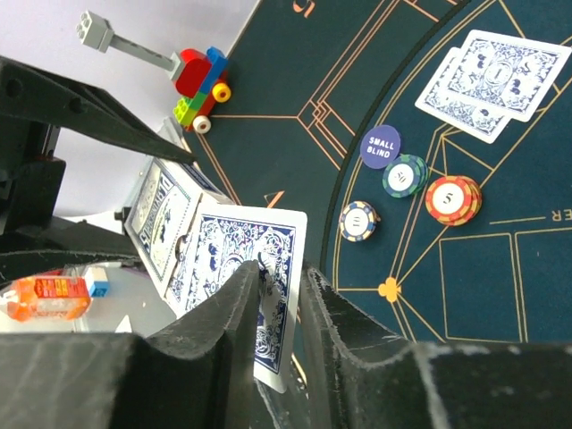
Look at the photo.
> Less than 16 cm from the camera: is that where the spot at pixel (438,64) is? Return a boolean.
false
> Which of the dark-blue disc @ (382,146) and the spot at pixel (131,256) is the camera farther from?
the dark-blue disc @ (382,146)
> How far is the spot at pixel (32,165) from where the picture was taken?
about 21.5 cm
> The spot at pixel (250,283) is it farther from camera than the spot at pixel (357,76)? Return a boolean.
false
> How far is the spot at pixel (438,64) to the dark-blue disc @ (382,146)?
about 9.4 cm
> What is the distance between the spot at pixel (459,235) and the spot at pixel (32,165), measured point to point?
about 33.1 cm
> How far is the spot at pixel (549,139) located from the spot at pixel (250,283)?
about 30.7 cm
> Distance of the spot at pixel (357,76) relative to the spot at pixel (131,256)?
about 33.4 cm
